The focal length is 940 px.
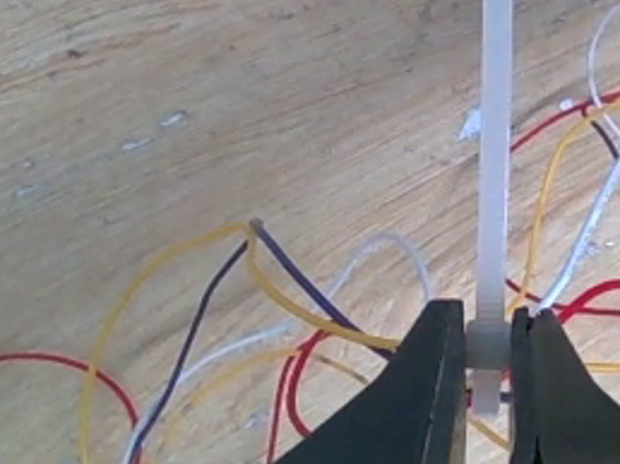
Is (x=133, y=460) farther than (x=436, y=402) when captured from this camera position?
Yes

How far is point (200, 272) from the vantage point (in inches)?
13.05

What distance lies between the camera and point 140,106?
13.51 inches

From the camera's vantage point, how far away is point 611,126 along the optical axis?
337 millimetres

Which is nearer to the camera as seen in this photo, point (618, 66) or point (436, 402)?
point (436, 402)

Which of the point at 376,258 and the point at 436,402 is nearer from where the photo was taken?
the point at 436,402

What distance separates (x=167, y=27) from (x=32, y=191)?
73 millimetres

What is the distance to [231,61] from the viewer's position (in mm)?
345

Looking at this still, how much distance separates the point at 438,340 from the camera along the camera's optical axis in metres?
0.121

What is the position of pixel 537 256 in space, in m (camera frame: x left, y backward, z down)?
(-0.081, -0.329, 0.009)

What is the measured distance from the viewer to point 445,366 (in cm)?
11.0

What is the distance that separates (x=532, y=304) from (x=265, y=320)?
0.304 ft

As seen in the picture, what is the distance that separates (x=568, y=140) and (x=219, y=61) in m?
0.129

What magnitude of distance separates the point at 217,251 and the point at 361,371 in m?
0.064

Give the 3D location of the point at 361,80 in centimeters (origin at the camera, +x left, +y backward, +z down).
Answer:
(-1.9, -34.3, -5.5)

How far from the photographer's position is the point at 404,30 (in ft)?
1.135

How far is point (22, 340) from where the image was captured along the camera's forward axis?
32.9cm

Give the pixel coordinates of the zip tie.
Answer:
(493, 8)
